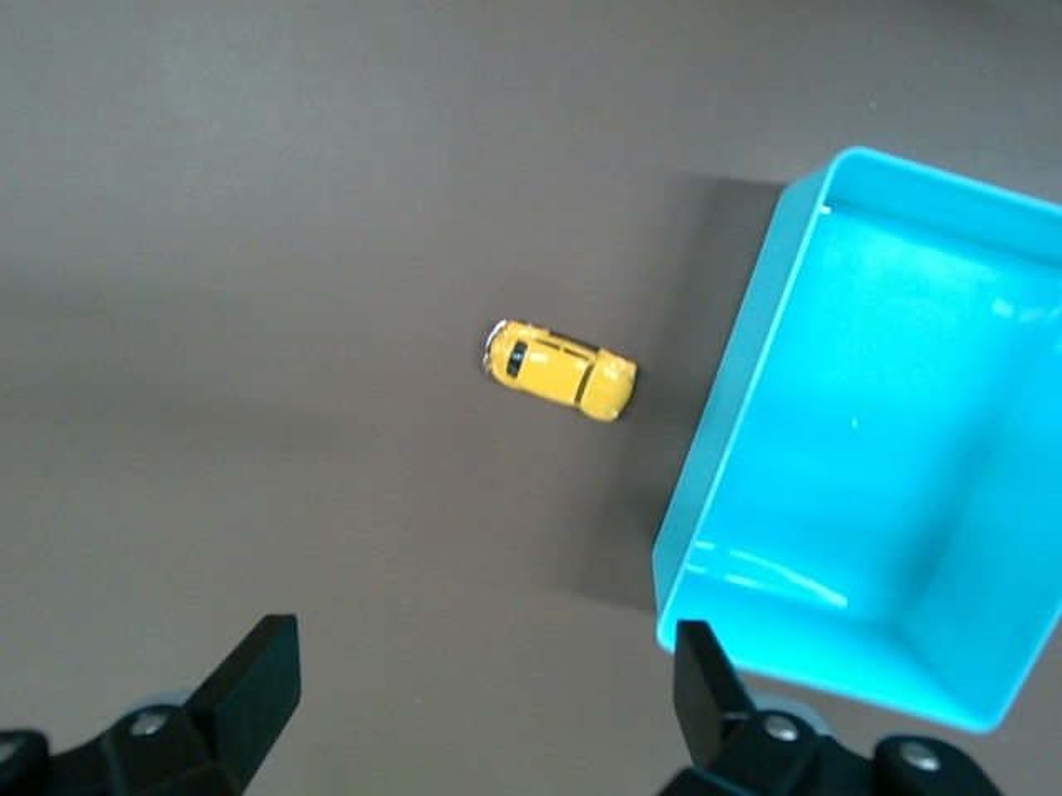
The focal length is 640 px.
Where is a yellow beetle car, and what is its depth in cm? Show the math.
Location: (558, 368)
Opposite edges: (486, 341), (629, 395)
Span in pixels = √((629 - 486)² + (395 - 341)²) = 153 px
True span ≈ 10.9 cm
Depth = focal length × true span / span in pixels = 640 × 10.9 / 153 = 45.6 cm
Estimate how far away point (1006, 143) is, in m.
0.429
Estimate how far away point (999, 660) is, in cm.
40.4
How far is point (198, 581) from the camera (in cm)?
52.9
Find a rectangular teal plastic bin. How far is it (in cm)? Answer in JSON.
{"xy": [860, 531], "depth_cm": 49.8}
